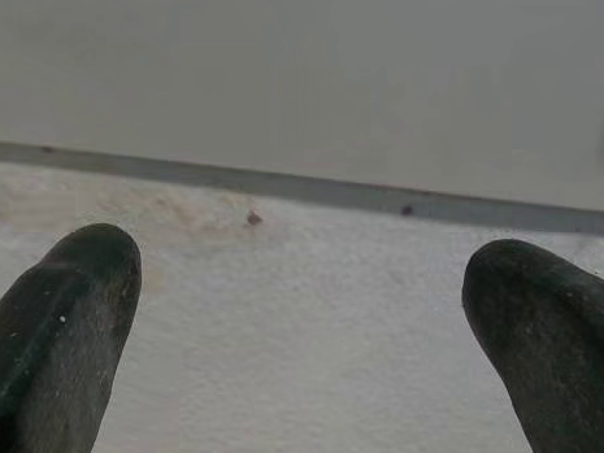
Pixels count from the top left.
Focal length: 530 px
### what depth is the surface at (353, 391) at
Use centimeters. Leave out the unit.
20.9

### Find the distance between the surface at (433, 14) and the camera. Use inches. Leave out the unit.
5.7

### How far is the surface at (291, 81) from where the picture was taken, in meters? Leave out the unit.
0.146

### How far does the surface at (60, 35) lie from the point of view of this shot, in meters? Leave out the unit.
0.131

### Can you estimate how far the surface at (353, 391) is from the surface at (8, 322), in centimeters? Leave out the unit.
16.5

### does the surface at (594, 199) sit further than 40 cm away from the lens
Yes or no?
No

